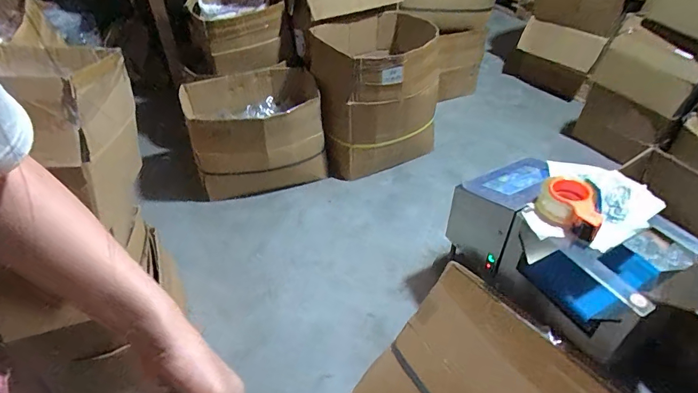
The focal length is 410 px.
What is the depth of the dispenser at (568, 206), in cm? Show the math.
Edges: (541, 188), (603, 220)
True span ≈ 14.3 cm
Span in pixels = √((603 − 541)² + (220 − 188)²) = 70 px
Distance = focal length × true span ÷ span in pixels = 410 × 14.3 ÷ 70 = 83.8 cm
